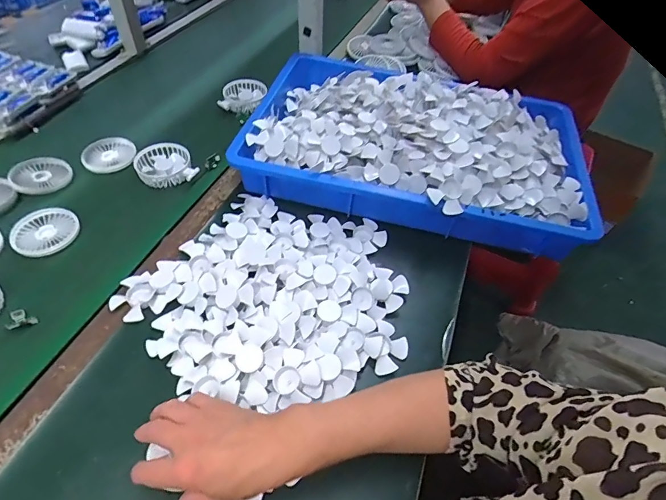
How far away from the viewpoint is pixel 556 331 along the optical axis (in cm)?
101.5

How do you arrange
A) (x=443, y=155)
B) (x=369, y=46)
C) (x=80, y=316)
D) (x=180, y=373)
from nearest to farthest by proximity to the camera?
(x=180, y=373)
(x=80, y=316)
(x=443, y=155)
(x=369, y=46)

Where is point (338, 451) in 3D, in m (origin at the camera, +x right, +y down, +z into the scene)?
(0.005, 0.170, 0.337)

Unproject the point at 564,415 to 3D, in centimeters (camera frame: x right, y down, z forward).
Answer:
(17.4, 12.5, 30.1)

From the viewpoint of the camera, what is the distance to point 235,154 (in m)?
0.621

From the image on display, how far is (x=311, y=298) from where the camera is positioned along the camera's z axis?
20.00 inches

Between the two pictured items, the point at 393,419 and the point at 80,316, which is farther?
the point at 80,316

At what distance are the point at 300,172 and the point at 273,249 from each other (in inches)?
4.93

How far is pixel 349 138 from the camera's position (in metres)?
0.645

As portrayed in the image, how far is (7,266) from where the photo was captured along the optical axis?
54.6cm

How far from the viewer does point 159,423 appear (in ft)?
1.202

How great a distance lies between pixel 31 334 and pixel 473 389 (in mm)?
530

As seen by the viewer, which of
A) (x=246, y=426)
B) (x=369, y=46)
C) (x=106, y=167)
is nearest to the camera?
(x=246, y=426)

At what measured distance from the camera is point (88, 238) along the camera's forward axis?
0.597 m

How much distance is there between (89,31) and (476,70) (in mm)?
880

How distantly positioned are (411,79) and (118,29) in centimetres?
68.3

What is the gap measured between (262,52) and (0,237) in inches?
31.61

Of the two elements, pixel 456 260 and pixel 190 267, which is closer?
pixel 190 267

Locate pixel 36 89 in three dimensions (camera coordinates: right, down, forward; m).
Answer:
(-0.573, -0.309, 0.772)

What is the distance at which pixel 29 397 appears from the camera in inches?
17.55

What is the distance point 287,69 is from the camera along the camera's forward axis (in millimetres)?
811

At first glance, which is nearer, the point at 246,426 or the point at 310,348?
the point at 246,426

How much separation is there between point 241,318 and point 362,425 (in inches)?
8.61
